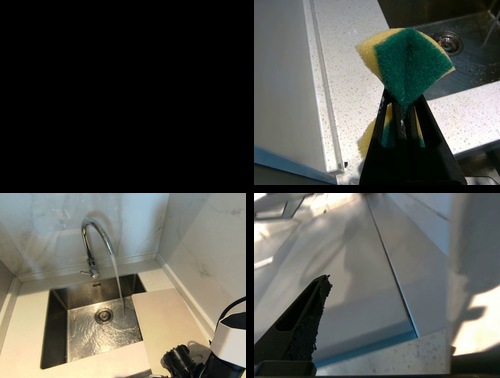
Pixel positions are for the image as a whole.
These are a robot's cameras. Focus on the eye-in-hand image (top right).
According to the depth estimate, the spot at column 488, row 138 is 30.1 cm from the camera.
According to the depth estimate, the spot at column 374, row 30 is 41.2 cm from the camera.
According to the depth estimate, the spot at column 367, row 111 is 32.6 cm from the camera.
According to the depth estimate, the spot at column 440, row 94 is 60.2 cm from the camera.
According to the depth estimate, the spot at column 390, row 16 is 66.8 cm from the camera.
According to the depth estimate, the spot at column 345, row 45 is 39.7 cm from the camera.
